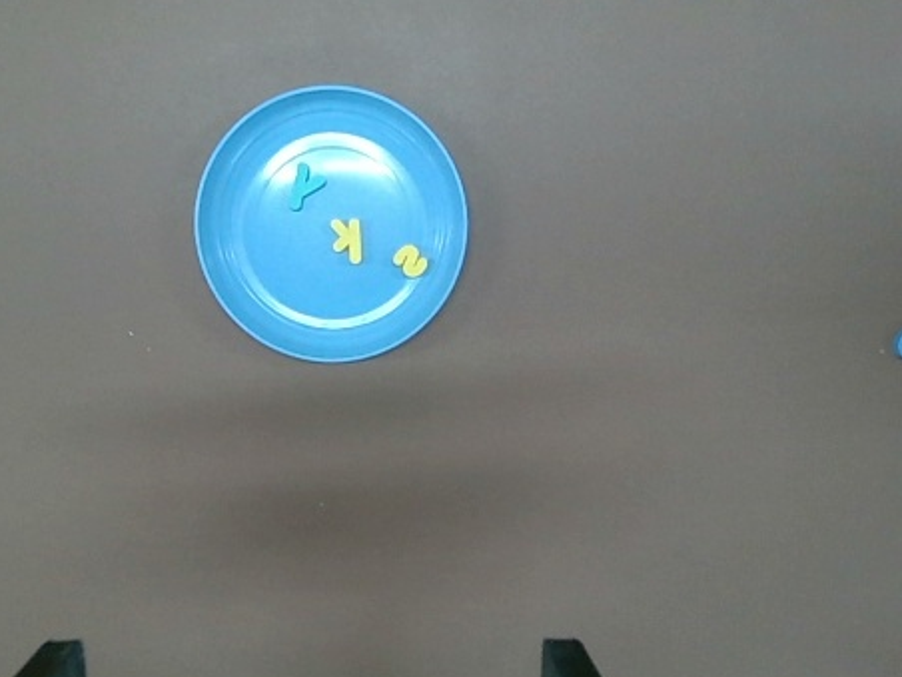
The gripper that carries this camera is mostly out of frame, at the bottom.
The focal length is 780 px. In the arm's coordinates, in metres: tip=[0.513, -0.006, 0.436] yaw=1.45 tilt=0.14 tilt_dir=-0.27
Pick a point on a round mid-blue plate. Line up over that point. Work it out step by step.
Round mid-blue plate: at (330, 206)
Going straight down, the gripper lands at: (363, 317)
Offset right in the picture ≈ -0.023 m
Offset up in the picture ≈ 0.083 m
Picture right, in the arm's axes = (cos(yaw), sin(yaw)) = (cos(1.45), sin(1.45)) = (0.121, 0.993)
Picture up, in the arm's axes = (-sin(yaw), cos(yaw)) = (-0.993, 0.121)
Move = offset right · picture right + offset up · picture up = -0.023 · (0.121, 0.993) + 0.083 · (-0.993, 0.121) = (-0.085, -0.013) m
Target = tip + move = (0.513, -0.006) + (-0.085, -0.013) = (0.428, -0.019) m
Distance to move = √((-0.085)² + (-0.013)²) = 0.086 m
Already lined up (within 0.02 m)? 0.086 ≥ 0.02, so no
